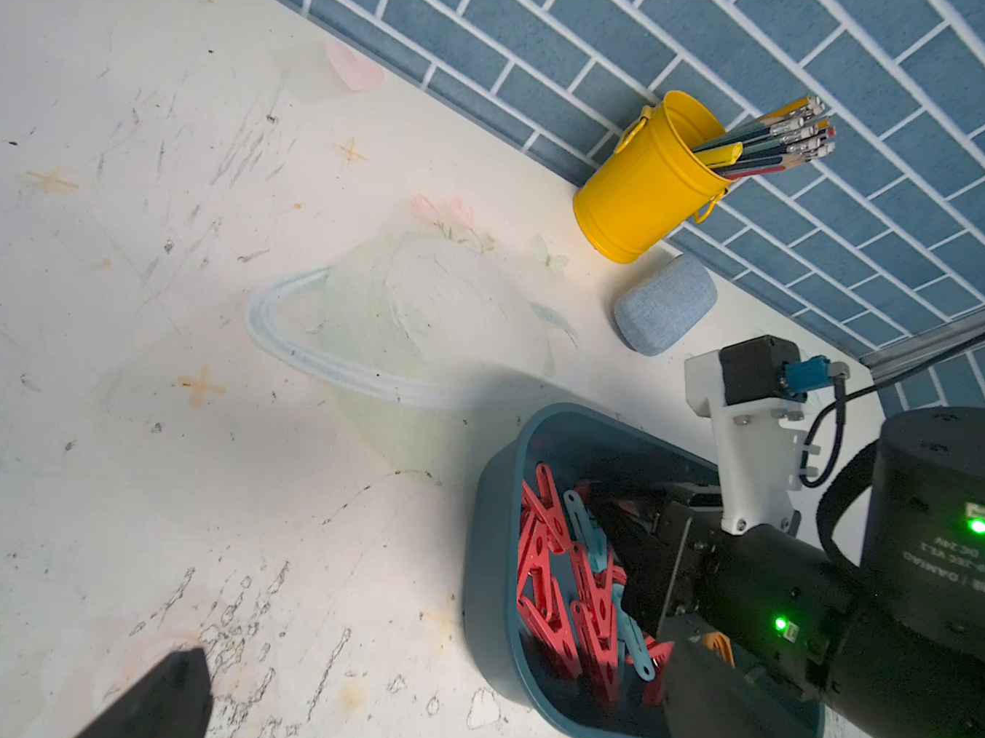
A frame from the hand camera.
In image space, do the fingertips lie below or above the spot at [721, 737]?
above
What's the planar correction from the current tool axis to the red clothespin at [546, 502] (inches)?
3.0 to the right, then 5.5 down
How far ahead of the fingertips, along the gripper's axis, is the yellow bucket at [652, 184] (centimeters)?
39.4
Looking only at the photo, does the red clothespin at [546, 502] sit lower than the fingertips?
no
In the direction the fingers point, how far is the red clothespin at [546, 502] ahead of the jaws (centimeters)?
20.4
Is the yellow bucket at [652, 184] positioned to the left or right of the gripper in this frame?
right
